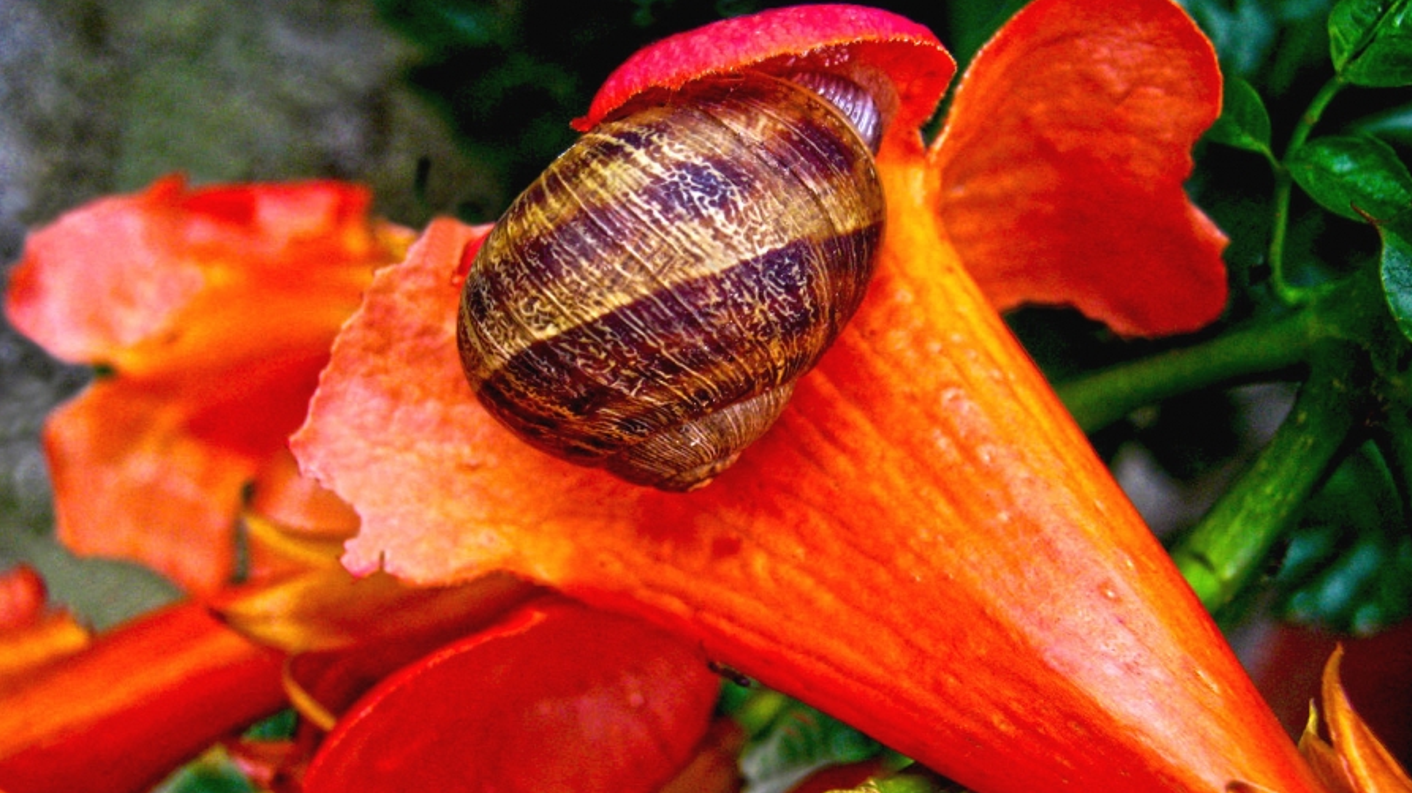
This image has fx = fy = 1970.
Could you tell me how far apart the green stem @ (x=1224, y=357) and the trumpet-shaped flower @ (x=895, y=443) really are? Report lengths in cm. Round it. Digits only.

4

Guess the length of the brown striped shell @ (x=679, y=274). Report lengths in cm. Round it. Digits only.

3

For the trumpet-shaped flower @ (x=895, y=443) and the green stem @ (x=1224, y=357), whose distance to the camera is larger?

green stem

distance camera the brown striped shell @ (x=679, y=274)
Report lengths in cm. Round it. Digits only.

12

